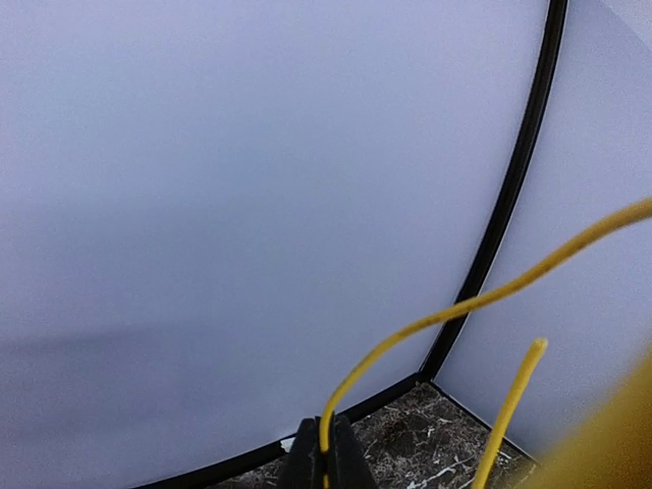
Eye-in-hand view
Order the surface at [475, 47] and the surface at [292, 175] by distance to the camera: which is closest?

Looking at the surface at [475, 47] and the surface at [292, 175], what sits nearer the lens is the surface at [292, 175].

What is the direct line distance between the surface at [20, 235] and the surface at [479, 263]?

From the surface at [20, 235] to the surface at [479, 263] it is 69.9 cm.

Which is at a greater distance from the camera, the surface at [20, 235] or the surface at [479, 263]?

Ranking the surface at [20, 235] and the surface at [479, 263] by depth, the farther comes out as the surface at [479, 263].

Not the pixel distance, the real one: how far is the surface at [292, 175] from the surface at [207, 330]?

From the surface at [292, 175] to the surface at [207, 330] it is 16.0 cm.

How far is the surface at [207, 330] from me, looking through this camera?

Seen from the camera, the surface at [207, 330] lies at a depth of 30.6 cm.

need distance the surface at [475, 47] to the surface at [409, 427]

distance from the surface at [475, 47] to the surface at [409, 427] is roughly 60.0 cm

